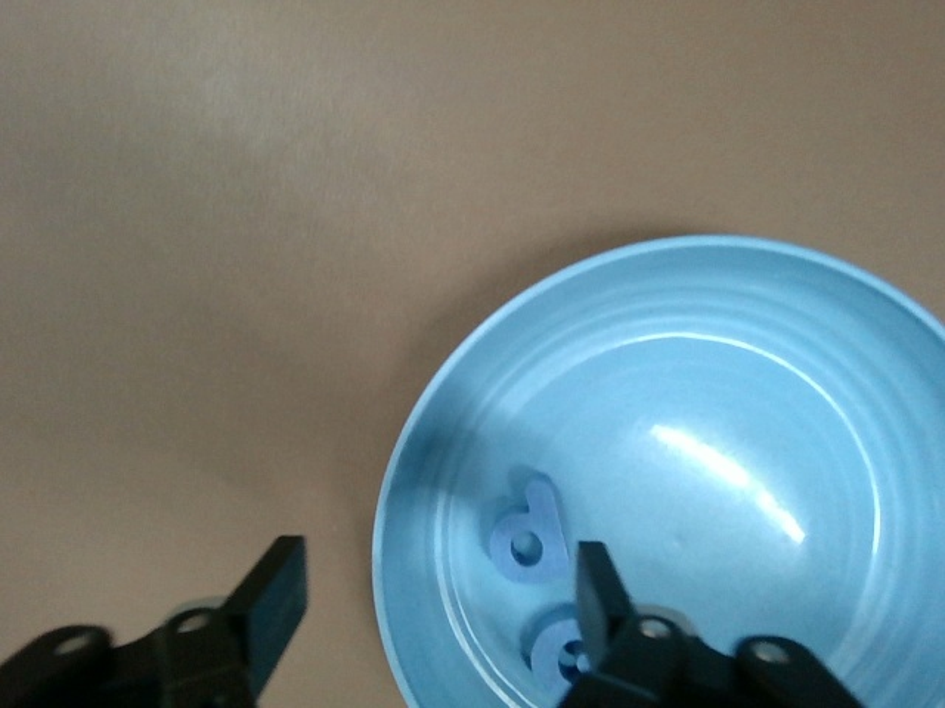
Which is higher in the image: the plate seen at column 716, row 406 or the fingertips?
The plate seen at column 716, row 406
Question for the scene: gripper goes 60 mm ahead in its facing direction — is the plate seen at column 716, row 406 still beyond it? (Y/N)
N
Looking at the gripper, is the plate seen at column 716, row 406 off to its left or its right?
Right
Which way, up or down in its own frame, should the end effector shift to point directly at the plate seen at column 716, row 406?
Up
